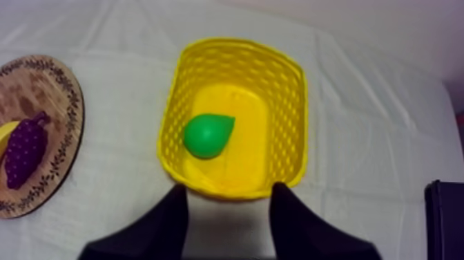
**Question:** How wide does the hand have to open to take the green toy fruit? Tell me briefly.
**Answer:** Best guess: 0.062m.

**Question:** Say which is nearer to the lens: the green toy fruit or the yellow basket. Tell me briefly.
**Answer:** The nearer one is the green toy fruit.

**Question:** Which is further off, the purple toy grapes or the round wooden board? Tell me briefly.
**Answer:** The round wooden board, it's more distant.

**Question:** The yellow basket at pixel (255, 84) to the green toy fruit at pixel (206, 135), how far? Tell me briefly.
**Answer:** Just about 0.133m.

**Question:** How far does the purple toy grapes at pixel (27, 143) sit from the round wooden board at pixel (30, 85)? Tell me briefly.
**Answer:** 0.145m

